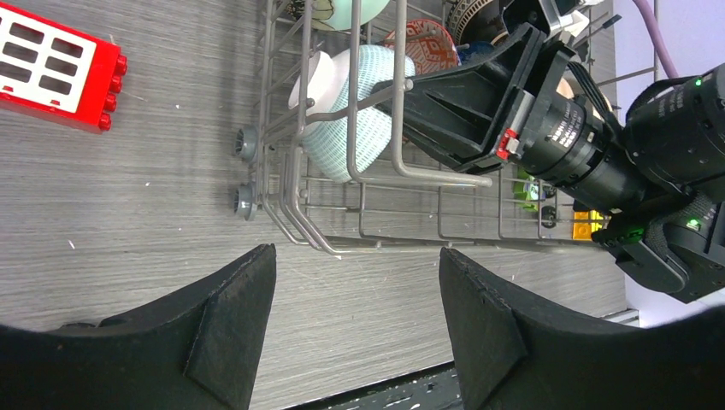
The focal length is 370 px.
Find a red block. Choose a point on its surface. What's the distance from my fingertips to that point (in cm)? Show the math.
Where the fingertips would meet: at (356, 251), depth: about 14.9 cm
Red block: at (55, 73), depth: about 25.3 cm
Forward = object depth - fingertip depth = 25.3 - 14.9 = 10.4 cm
Right of the fingertips: about -21.0 cm
Down from the fingertips: about -11.1 cm
Total distance = sqrt(forward^2 + right^2 + down^2) = sqrt(10.4^2 + (-21.0)^2 + (-11.1)^2) = 25.9 cm
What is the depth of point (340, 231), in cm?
40.2
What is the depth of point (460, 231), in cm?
49.8
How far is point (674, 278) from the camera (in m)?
0.255
